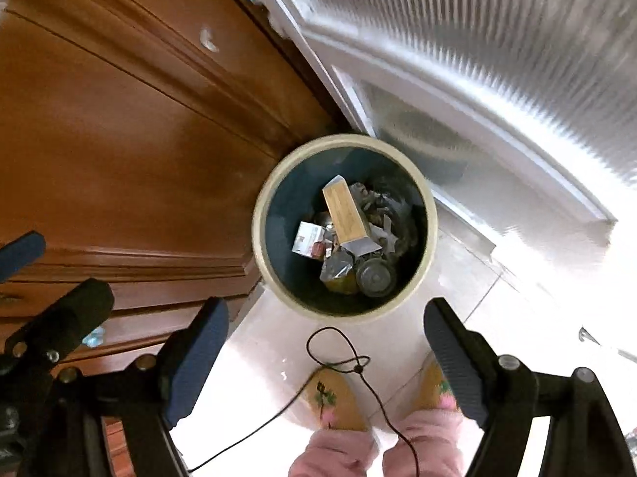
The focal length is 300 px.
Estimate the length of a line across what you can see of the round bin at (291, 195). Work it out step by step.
Actual size: about 23.5 cm
Edges: (252, 225), (437, 228)
Size in the image = sqrt((437 - 252)^2 + (228 - 225)^2) = 185 px
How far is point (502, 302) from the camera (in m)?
0.489
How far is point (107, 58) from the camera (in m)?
0.144
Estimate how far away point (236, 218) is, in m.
0.406
